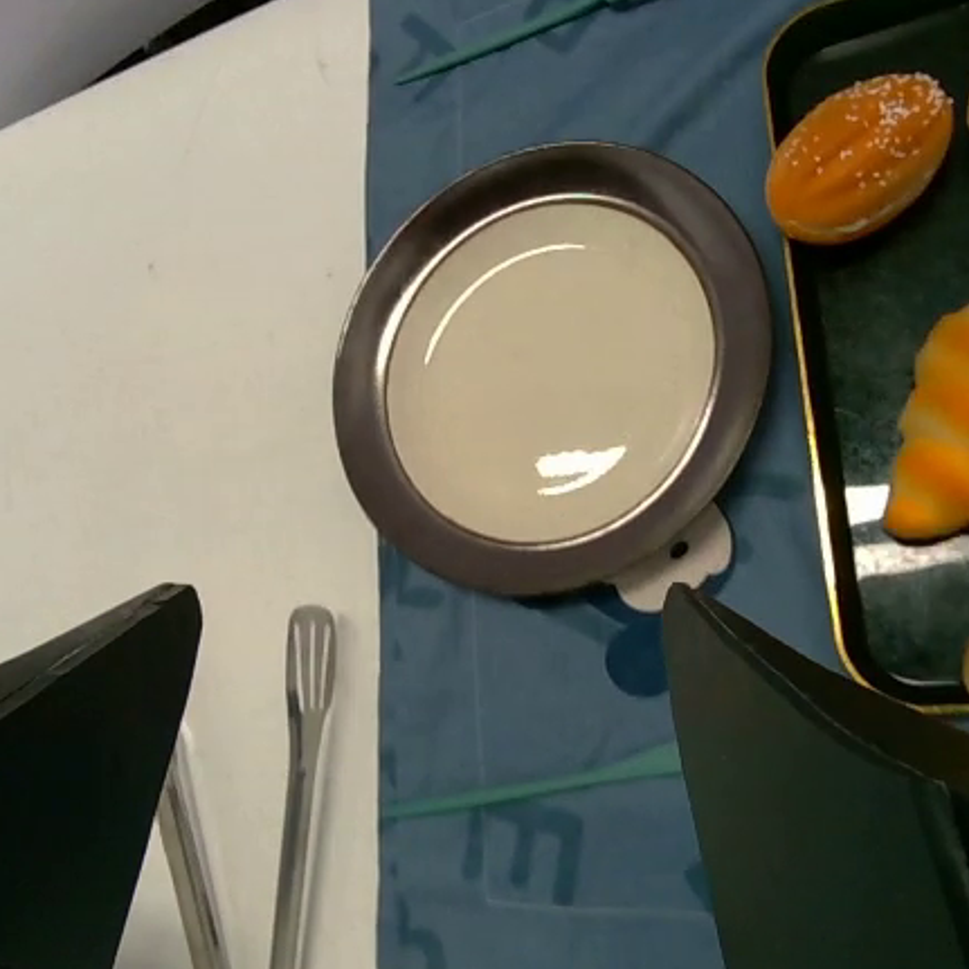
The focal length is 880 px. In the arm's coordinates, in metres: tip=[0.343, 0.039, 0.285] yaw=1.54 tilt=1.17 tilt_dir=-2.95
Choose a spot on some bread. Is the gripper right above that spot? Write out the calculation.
Bread: at (862, 156)
Spot straight below the gripper: (733, 670)
Error right in the picture ≈ 0.073 m
Error up in the picture ≈ 0.197 m
Picture right, in the arm's axes = (cos(yaw), sin(yaw)) = (cos(1.54), sin(1.54)) = (0.031, 1.000)
Picture up, in the arm's axes = (-sin(yaw), cos(yaw)) = (-1.000, 0.031)
Move = error right × picture right + error up × picture up = 0.073 × (0.031, 1.000) + 0.197 × (-1.000, 0.031) = (-0.195, 0.079) m
Goal = tip + move = (0.343, 0.039) + (-0.195, 0.079) = (0.148, 0.118) m
Distance to move = √((-0.195)² + 0.079²) = 0.210 m
Lined up (within 0.02 m)? 0.210 ≥ 0.02, so no
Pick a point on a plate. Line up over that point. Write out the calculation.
Plate: at (551, 363)
Spot straight below the gripper: (733, 670)
Error right in the picture ≈ -0.077 m
Error up in the picture ≈ 0.150 m
Picture right, in the arm's axes = (cos(yaw), sin(yaw)) = (cos(1.54), sin(1.54)) = (0.031, 1.000)
Picture up, in the arm's axes = (-sin(yaw), cos(yaw)) = (-1.000, 0.031)
Move = error right × picture right + error up × picture up = -0.077 × (0.031, 1.000) + 0.150 × (-1.000, 0.031) = (-0.152, -0.072) m
Goal = tip + move = (0.343, 0.039) + (-0.152, -0.072) = (0.191, -0.033) m
Distance to move = √((-0.152)² + (-0.072)²) = 0.168 m
Lined up before moving (within 0.02 m)? 0.168 ≥ 0.02, so no
